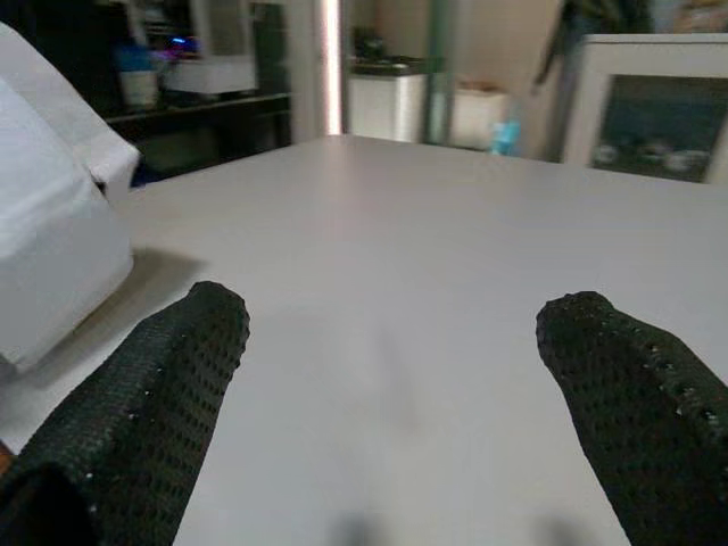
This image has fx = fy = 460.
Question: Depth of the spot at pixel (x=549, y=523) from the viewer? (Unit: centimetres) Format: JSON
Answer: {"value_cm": 18.8}

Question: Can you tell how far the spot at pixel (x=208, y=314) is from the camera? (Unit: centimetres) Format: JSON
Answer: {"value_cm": 8.1}

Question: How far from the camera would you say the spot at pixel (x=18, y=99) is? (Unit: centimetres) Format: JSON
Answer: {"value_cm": 24.5}

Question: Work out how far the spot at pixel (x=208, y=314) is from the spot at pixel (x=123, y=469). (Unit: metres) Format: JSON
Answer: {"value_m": 0.029}

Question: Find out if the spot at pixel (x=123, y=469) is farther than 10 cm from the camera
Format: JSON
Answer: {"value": false}

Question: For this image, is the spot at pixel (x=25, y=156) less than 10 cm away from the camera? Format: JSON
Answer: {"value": false}

